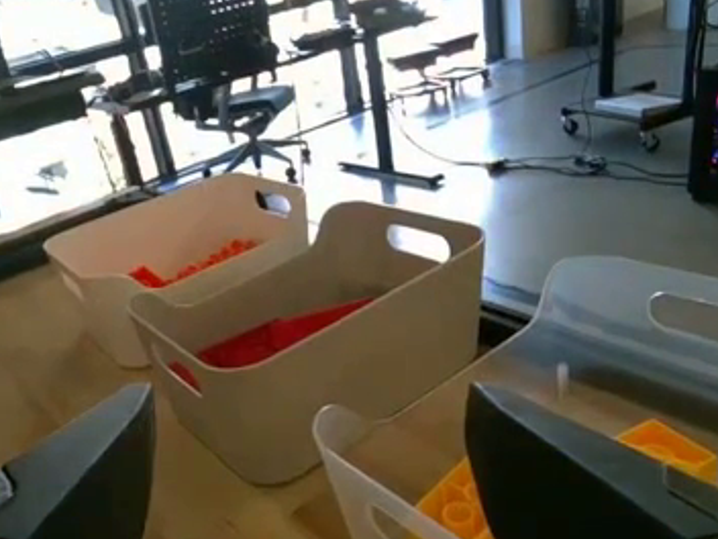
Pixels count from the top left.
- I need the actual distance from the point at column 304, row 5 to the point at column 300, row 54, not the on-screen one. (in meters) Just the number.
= 1.88
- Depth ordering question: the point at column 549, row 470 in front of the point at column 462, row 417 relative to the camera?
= yep
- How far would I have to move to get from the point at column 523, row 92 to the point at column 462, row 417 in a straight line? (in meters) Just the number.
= 4.43
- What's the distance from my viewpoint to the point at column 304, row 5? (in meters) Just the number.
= 4.46
